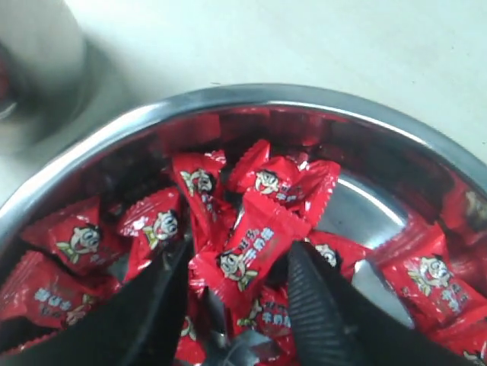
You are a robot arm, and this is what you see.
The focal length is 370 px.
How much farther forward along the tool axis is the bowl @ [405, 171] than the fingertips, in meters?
0.033

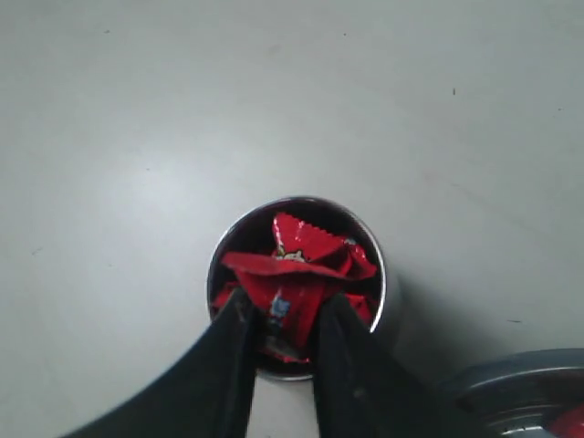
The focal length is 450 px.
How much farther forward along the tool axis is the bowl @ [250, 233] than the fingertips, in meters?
0.060

